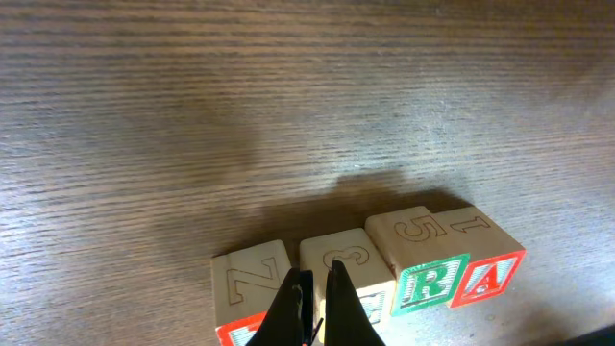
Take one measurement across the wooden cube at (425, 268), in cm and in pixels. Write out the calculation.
Actual span ~ 4.0 cm
Endpoints: (407, 210), (436, 302)
Apparent span = sqrt((436 - 407)**2 + (302 - 210)**2) = 96 px
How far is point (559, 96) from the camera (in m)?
0.13
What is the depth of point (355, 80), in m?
0.10
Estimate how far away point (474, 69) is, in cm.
11.3
